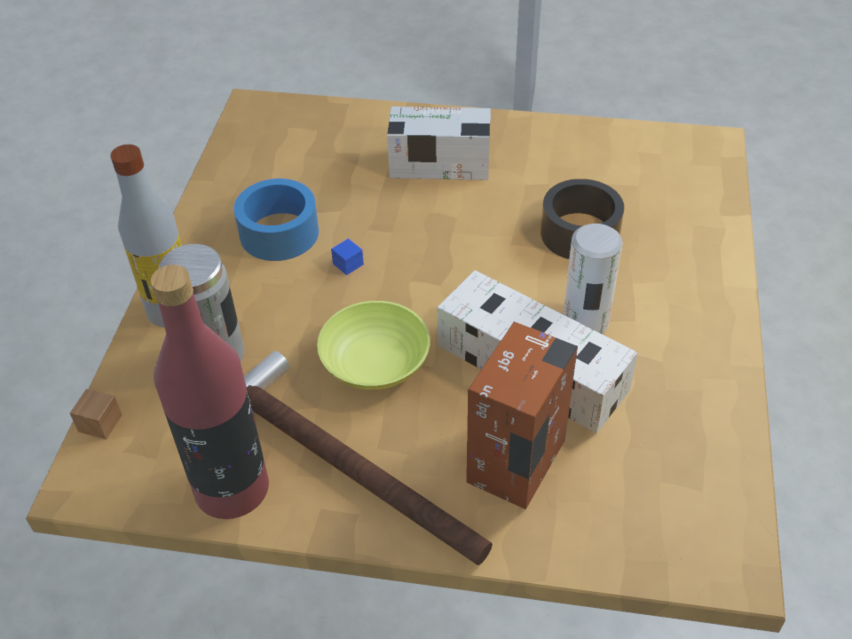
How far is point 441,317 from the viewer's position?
3.635ft

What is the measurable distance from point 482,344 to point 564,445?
0.454 ft

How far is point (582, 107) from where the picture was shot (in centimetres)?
297.2

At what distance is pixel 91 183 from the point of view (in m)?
2.79

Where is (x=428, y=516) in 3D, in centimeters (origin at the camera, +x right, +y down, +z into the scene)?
(0.2, 18.9, 97.3)

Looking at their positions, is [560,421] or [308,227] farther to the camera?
[308,227]

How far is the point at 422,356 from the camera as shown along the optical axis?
1.11 m

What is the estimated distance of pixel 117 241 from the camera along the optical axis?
8.616ft

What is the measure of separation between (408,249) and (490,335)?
0.751 ft

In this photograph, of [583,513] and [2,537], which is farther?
[2,537]

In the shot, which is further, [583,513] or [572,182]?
[572,182]

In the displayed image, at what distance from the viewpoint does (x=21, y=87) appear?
3099mm

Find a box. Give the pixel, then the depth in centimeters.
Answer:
[438, 143], 130.1 centimeters

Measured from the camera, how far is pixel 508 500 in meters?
1.01

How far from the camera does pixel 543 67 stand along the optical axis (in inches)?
122.68

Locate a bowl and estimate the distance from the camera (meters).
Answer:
(374,344), 1.147 meters

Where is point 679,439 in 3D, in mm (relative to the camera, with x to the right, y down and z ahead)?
(264, 125, 1056)

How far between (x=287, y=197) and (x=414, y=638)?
97.1 centimetres

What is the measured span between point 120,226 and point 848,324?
185.7 centimetres
